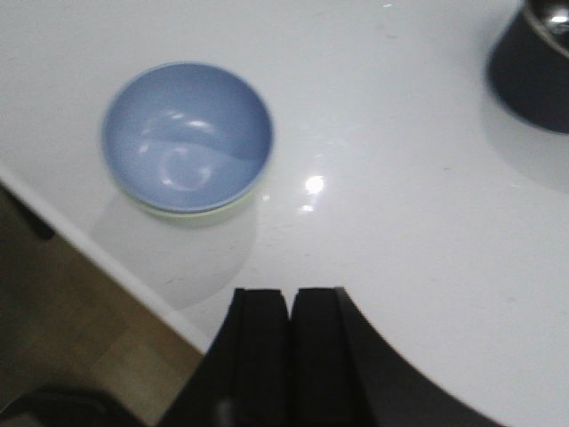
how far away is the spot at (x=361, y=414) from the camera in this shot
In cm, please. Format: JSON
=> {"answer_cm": 7.4}
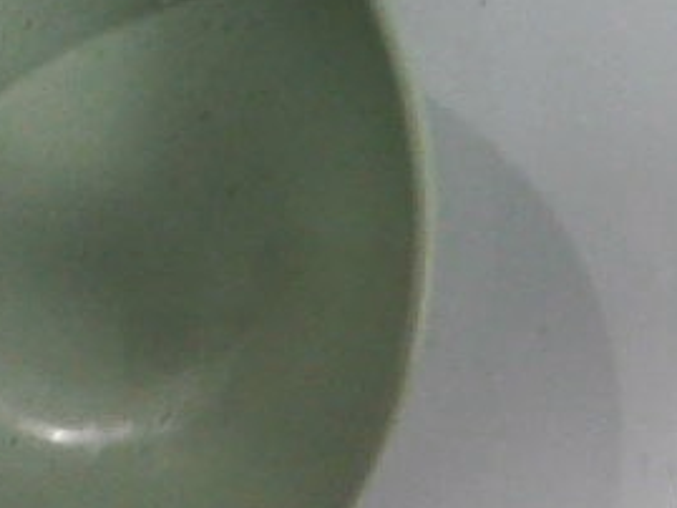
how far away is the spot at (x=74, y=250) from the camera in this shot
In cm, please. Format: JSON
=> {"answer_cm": 23.6}
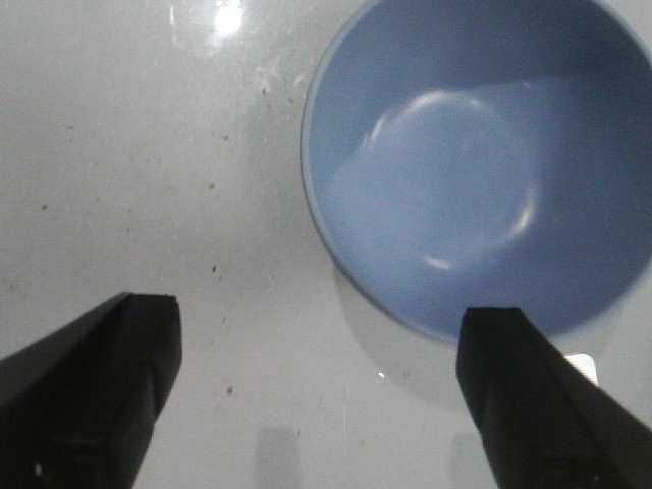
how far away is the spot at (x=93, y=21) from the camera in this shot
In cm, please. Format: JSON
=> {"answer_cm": 24.2}
